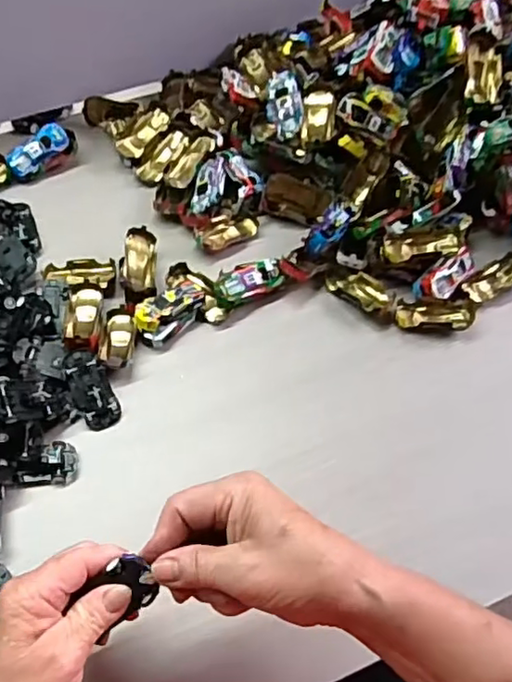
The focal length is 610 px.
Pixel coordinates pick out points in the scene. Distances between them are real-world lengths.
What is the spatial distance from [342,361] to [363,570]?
252mm

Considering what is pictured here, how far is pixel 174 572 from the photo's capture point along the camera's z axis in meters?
0.305

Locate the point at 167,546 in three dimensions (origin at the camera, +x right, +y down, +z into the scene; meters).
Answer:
(-0.048, 0.111, 0.310)

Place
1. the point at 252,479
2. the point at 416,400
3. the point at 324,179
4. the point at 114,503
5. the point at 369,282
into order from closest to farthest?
the point at 252,479, the point at 114,503, the point at 416,400, the point at 369,282, the point at 324,179

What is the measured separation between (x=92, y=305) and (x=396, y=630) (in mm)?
360

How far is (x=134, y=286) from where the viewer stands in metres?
0.532

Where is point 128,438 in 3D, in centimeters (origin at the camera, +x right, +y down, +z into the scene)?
(-10.0, 7.8, 46.3)

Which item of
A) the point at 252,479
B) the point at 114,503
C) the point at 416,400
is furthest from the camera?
the point at 416,400

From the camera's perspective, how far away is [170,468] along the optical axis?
1.484 feet

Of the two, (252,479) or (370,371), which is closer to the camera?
(252,479)

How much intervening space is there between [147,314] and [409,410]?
0.735ft

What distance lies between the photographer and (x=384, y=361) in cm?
52.7

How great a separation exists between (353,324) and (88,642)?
35.3cm

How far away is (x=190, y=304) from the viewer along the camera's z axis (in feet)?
1.707

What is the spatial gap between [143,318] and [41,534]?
0.623ft

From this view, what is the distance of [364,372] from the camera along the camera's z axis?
1.702ft

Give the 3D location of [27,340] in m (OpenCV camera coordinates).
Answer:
(-0.184, 0.002, 0.483)

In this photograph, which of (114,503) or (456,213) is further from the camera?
(456,213)

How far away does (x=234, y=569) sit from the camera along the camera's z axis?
28.6 cm

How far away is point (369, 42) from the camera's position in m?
0.628

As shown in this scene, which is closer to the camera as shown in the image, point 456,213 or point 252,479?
point 252,479

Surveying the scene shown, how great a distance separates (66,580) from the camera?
0.296 metres

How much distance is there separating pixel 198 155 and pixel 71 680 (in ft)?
1.624
